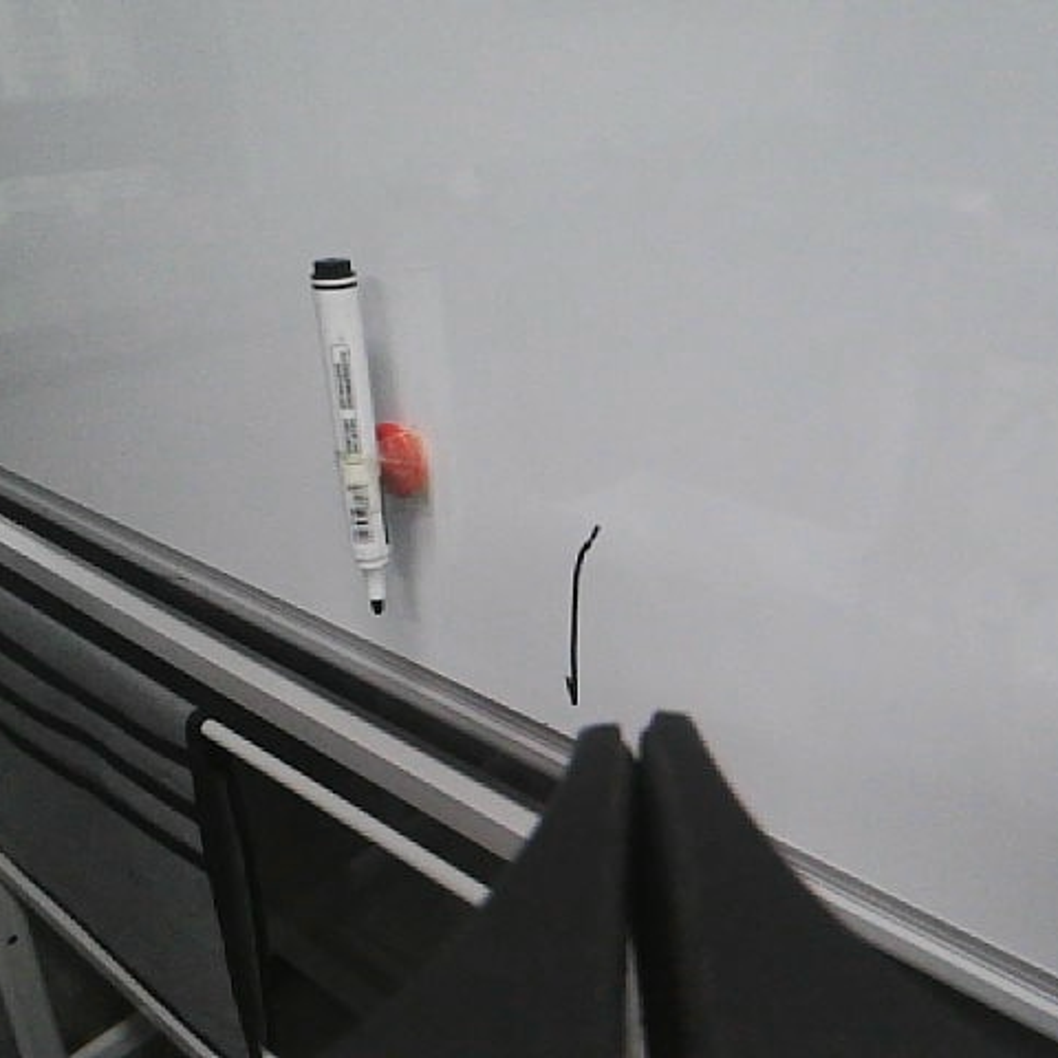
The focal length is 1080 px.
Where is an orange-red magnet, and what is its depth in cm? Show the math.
Pixel: (402, 459)
Edges: (400, 424), (408, 497)
Span in the image = √((408 - 400)² + (497 - 424)²) = 73 px
Physical span ≈ 2.8 cm
Depth = focal length × physical span / span in the image = 1080 × 2.8 / 73 = 41.4 cm
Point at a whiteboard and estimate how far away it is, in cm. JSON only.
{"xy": [962, 333], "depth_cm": 26.4}
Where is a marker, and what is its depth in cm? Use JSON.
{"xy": [349, 433], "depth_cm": 39.6}
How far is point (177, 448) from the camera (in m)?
0.521
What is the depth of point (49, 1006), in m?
1.082
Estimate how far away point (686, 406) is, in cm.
32.4
